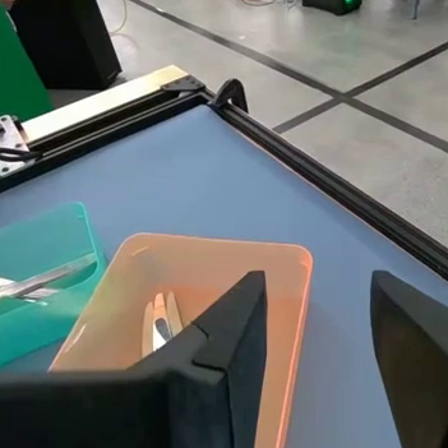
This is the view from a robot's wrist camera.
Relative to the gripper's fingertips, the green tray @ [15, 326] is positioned 0.25 meters to the left, 0.16 meters down and 0.22 meters forward.
